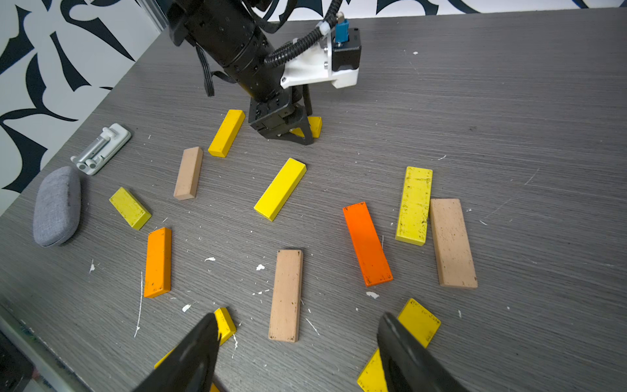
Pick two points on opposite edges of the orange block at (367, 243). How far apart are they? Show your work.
Actual span ≈ 2.9 cm
Opposite edges: (354, 248), (379, 240)
Span in the image = √((379 - 354)² + (248 - 240)²) = 26 px
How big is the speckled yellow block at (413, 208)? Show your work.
Actual span ≈ 8.9 cm
Opposite edges: (409, 243), (419, 168)
Span in the image = √((419 - 409)² + (243 - 168)²) = 76 px
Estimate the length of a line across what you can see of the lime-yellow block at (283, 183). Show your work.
Actual span ≈ 8.9 cm
Opposite edges: (262, 215), (298, 161)
Span in the image = √((298 - 262)² + (215 - 161)²) = 65 px
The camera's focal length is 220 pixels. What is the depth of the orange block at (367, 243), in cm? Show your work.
Depth = focal length × actual span / span in the image = 220 × 2.9 / 26 = 24.5 cm
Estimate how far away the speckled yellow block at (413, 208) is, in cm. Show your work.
Depth = focal length × actual span / span in the image = 220 × 8.9 / 76 = 25.8 cm
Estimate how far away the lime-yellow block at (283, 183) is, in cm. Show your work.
Depth = focal length × actual span / span in the image = 220 × 8.9 / 65 = 30.1 cm
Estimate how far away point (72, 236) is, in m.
0.39
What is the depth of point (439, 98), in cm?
32.7
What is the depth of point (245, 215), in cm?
32.0
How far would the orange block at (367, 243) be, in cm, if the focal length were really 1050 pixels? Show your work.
Depth = focal length × actual span / span in the image = 1050 × 2.9 / 26 = 117.1 cm
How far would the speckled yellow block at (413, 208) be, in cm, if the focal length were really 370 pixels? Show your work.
Depth = focal length × actual span / span in the image = 370 × 8.9 / 76 = 43.3 cm
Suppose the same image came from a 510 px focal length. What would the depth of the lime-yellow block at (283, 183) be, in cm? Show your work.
Depth = focal length × actual span / span in the image = 510 × 8.9 / 65 = 69.8 cm
